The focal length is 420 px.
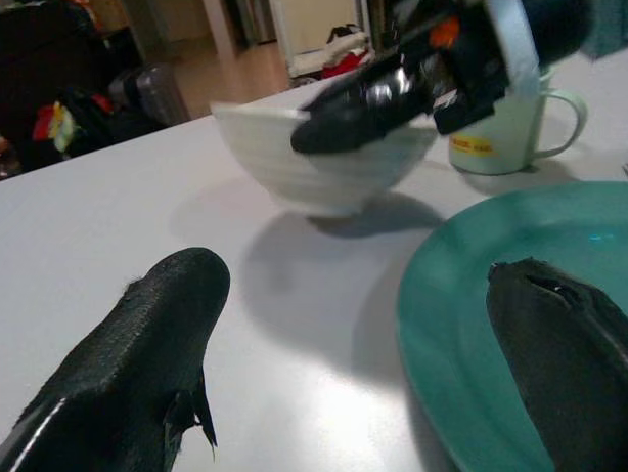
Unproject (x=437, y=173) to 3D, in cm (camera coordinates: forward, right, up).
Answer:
(35.3, 10.5, 5.3)

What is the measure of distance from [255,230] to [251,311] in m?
0.087

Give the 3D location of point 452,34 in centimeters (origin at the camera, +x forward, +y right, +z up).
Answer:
(17.2, 5.8, 8.4)

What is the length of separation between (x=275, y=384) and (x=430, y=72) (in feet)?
0.560

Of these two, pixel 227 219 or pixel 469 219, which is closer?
pixel 469 219

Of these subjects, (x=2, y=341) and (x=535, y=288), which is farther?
(x=2, y=341)

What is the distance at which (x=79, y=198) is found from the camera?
1.469 ft

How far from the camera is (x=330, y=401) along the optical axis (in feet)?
0.675

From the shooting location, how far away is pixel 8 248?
0.390m

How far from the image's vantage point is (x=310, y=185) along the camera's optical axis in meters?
0.268

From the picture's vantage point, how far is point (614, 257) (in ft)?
0.764

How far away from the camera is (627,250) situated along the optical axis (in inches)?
9.19

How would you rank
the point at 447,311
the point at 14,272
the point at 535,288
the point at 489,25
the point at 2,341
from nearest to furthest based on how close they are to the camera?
the point at 535,288, the point at 489,25, the point at 447,311, the point at 2,341, the point at 14,272

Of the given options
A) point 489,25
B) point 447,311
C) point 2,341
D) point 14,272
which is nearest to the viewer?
point 489,25

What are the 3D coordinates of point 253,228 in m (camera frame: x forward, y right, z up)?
(0.338, -0.049, 0.006)

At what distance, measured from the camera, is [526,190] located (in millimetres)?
269

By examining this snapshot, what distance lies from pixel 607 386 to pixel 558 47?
14.9 cm

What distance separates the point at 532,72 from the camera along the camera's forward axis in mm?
160

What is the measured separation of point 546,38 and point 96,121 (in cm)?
137.2

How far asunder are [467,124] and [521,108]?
0.138m

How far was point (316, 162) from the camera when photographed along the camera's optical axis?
0.815 ft

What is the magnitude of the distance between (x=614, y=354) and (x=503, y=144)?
0.939ft

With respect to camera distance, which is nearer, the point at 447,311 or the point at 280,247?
the point at 447,311
